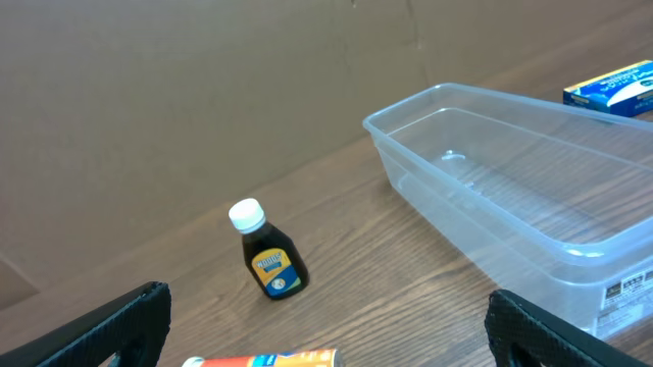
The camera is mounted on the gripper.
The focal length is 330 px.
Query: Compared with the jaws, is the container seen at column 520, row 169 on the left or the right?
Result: right
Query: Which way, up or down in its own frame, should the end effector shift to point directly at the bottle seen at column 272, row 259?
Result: down
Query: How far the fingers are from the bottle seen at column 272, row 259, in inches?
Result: ~9.4 inches
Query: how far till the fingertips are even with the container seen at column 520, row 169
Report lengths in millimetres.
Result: ~266 millimetres
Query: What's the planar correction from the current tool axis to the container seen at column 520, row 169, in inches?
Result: 8.4 inches right; 2.9 inches down
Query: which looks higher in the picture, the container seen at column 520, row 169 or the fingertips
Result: the container seen at column 520, row 169
